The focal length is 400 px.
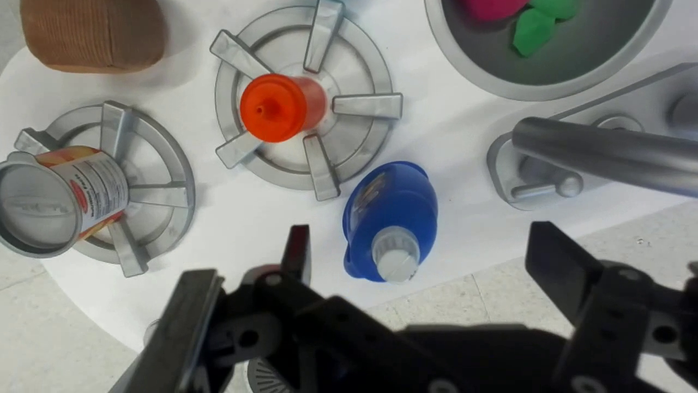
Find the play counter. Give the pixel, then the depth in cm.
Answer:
(245, 218), 32.2 cm

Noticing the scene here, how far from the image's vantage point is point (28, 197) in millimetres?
252

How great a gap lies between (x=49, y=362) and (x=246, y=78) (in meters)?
0.987

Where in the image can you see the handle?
[353,262]

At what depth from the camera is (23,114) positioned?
0.314m

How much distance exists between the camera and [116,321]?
35.7cm

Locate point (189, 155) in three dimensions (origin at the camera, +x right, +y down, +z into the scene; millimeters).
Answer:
(-125, -33, 312)

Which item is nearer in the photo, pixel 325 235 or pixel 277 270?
pixel 277 270

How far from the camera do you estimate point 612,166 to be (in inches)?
5.90

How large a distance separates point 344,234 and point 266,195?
71 millimetres

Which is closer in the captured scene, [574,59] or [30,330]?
[574,59]

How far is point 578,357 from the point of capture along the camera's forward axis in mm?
76

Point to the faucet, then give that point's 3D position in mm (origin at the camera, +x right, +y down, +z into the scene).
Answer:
(605, 150), at (97, -18, 151)

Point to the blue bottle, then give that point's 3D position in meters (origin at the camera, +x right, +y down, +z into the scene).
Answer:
(392, 213), at (0.024, 0.008, 0.218)

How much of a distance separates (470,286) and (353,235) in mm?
602

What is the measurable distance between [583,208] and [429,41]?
16.8cm

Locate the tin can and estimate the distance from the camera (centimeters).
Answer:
(65,202), 25.0 centimeters

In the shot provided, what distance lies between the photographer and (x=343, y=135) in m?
0.299

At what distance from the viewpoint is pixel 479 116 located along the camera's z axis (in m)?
0.291

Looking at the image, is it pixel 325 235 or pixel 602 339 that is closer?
pixel 602 339

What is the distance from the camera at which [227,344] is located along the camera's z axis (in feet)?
0.366

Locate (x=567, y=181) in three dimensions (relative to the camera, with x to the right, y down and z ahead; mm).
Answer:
(125, -9, 229)

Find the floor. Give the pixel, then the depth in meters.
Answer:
(447, 300), 0.772 meters
